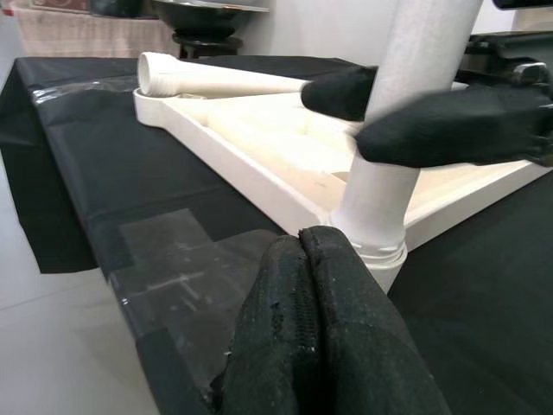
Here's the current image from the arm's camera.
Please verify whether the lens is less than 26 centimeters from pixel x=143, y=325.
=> yes
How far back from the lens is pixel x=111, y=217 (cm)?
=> around 26.4 centimeters
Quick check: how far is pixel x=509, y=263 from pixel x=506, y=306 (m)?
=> around 0.058 meters
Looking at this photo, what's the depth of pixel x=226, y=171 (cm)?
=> around 32.9 centimeters
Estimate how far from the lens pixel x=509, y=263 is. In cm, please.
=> around 29.2 centimeters
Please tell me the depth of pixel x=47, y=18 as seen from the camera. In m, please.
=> around 1.190 meters
